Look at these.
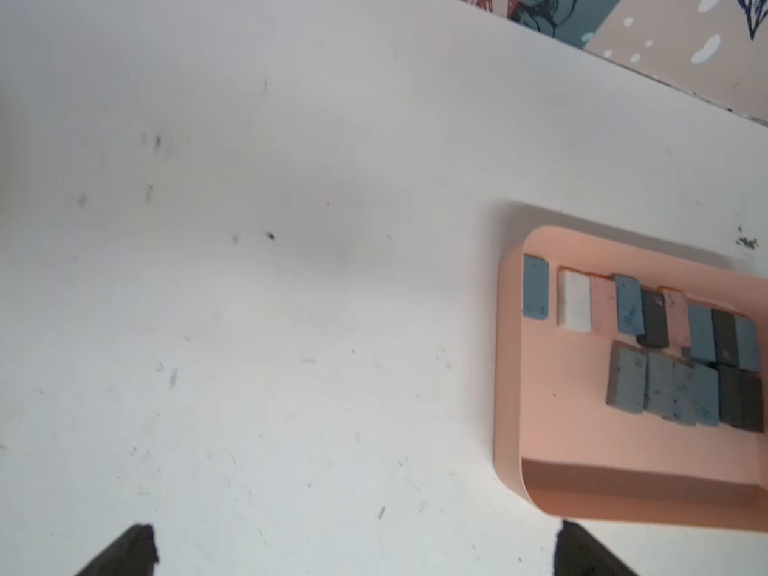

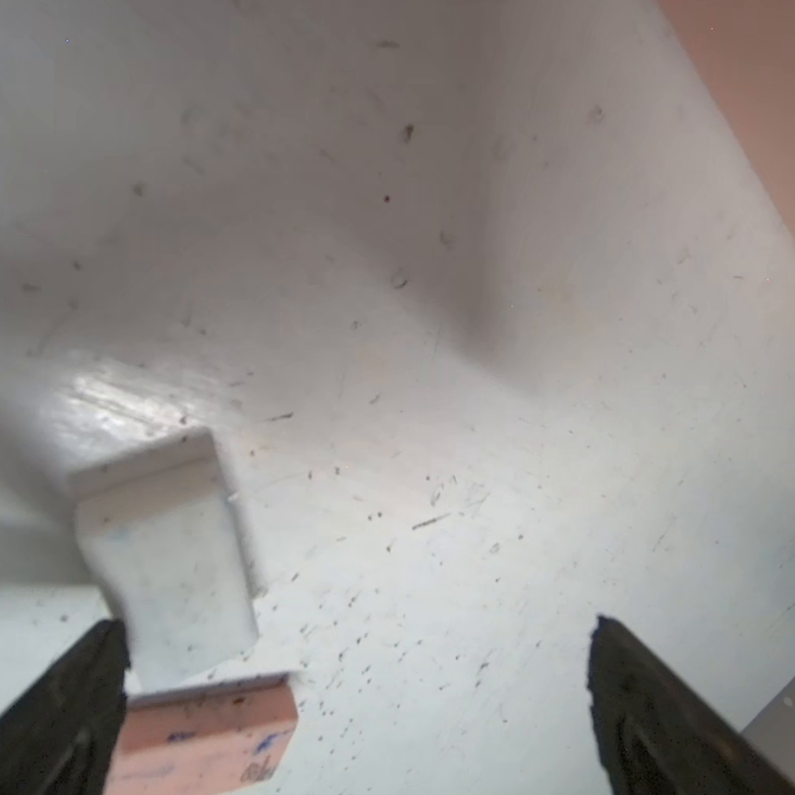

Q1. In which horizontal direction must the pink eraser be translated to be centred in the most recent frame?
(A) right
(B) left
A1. (A) right

